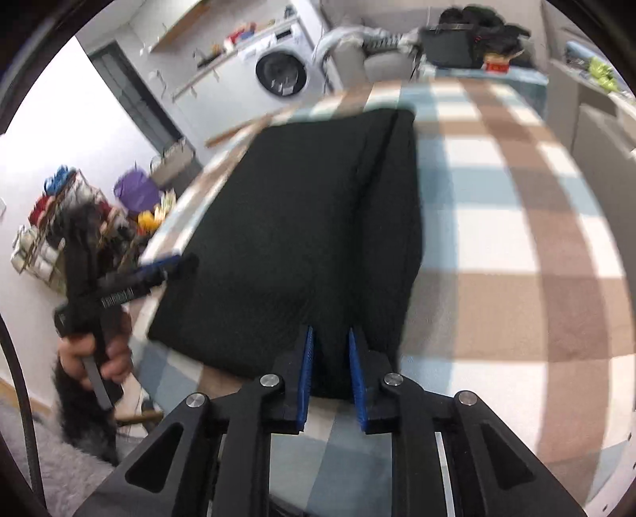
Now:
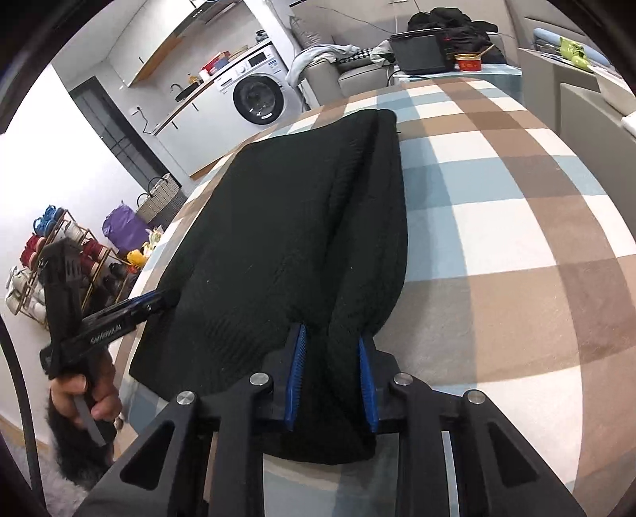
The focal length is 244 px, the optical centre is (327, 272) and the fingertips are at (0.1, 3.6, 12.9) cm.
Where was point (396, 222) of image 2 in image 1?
[407, 220]
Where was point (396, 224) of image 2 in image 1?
[406, 222]
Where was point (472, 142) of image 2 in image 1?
[485, 150]
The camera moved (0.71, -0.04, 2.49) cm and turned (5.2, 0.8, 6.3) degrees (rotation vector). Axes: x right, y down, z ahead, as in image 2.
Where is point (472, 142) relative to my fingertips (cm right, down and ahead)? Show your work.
Match in image 1: (485, 150)
Lens distortion: too large to triangulate
Depth ≈ 19.8 cm
Right of the camera ≈ 15.5 cm
Down from the camera ≈ -13.8 cm
Offset = (right, down, depth) - fingertips = (15.5, -13.8, 19.8) - (0.1, 3.6, 12.9) = (15.4, -17.4, 6.9) cm
Would the fingertips close on that exact spot? no
